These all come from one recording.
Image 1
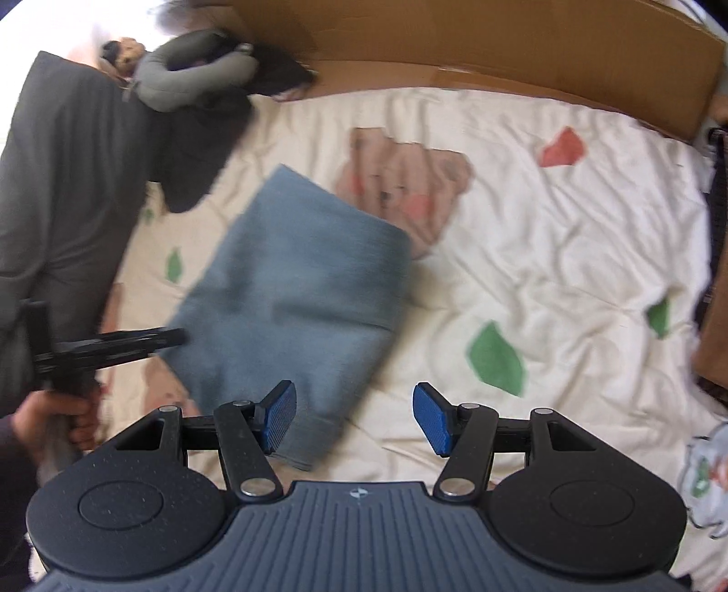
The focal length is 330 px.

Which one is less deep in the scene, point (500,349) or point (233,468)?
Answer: point (233,468)
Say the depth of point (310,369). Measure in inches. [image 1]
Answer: 13.9 inches
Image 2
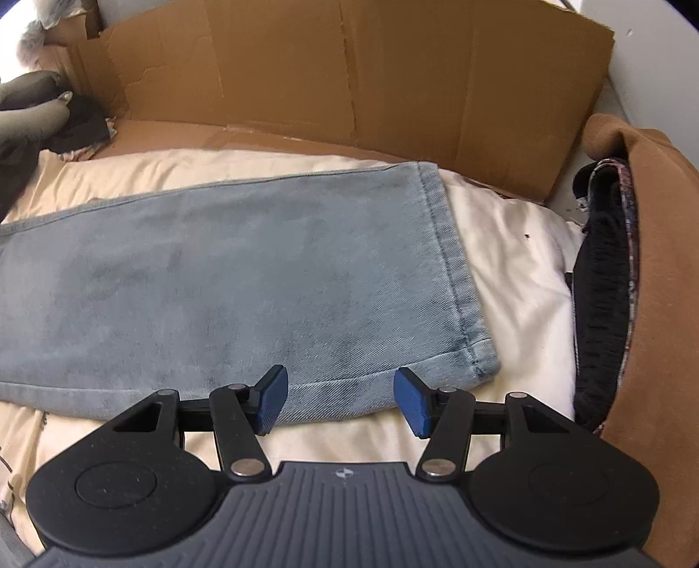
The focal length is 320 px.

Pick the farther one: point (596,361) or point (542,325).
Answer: point (542,325)
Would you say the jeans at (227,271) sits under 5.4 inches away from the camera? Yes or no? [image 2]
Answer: no
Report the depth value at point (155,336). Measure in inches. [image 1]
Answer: 12.4 inches
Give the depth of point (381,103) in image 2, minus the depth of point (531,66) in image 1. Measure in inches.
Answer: -3.2 inches
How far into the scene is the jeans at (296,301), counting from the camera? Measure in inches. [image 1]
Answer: 14.0 inches
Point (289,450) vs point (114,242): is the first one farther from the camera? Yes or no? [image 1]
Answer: no
